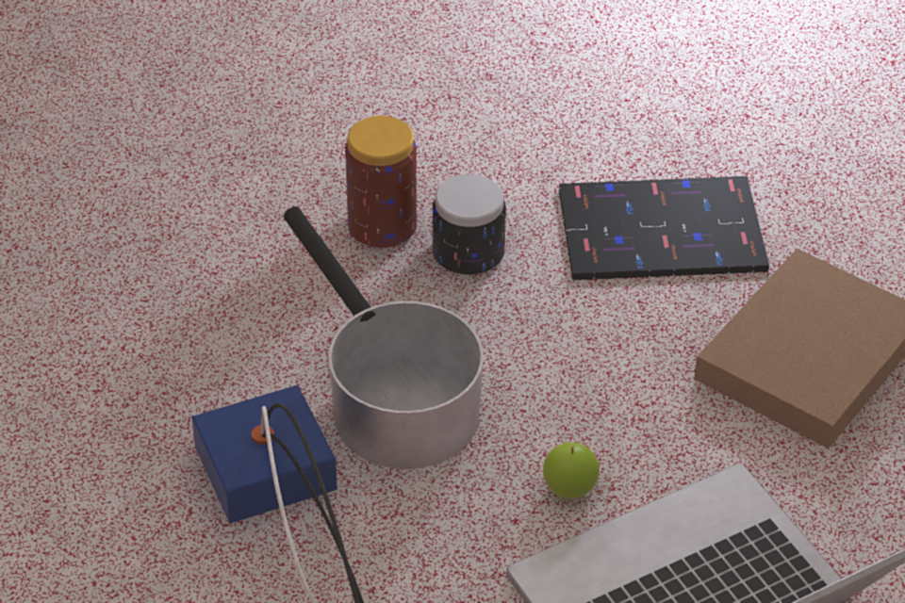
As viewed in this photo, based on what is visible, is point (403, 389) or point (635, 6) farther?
point (635, 6)

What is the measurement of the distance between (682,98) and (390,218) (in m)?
0.480

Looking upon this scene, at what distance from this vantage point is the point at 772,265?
2598 millimetres

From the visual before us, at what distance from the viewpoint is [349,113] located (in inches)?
110.05

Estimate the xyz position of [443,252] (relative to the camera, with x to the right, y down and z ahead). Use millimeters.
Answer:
(-11, -59, 2564)

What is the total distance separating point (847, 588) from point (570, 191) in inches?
30.16

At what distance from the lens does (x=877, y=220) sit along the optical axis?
265.6 centimetres

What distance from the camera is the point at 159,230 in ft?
8.644

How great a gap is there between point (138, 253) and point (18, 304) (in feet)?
0.523

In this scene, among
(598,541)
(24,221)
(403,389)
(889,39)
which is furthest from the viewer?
(889,39)

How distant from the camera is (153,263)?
259.3cm

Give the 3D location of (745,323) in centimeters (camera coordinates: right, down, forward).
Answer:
(33.8, 2.6, 247.2)

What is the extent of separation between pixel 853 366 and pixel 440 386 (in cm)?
46.8

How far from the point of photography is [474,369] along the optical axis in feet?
7.900

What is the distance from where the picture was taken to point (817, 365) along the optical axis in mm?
2426

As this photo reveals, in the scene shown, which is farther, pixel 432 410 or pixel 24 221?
pixel 24 221

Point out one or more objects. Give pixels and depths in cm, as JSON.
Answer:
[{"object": "jar", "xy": [468, 224], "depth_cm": 252.1}, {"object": "book", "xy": [662, 228], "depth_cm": 262.7}]

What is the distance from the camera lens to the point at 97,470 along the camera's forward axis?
7.739 feet
